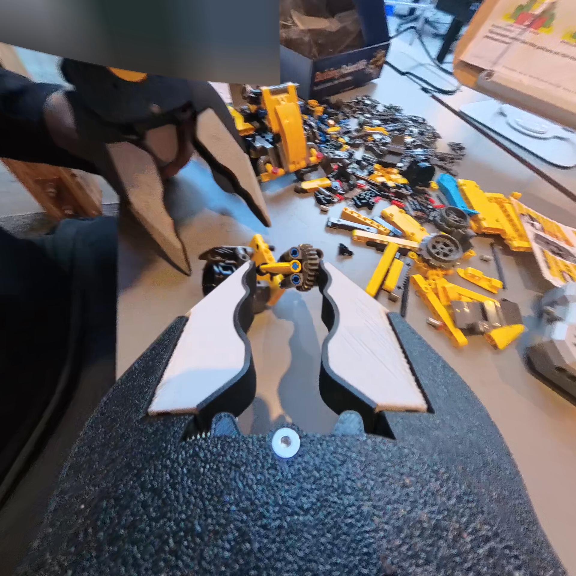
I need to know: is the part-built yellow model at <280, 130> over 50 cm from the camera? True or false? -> False.
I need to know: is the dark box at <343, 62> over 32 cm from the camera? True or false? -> True.
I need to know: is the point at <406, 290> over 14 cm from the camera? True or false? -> True.
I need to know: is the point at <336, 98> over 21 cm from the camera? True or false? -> True.
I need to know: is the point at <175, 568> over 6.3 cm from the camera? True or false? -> False.
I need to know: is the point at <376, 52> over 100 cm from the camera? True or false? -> False.
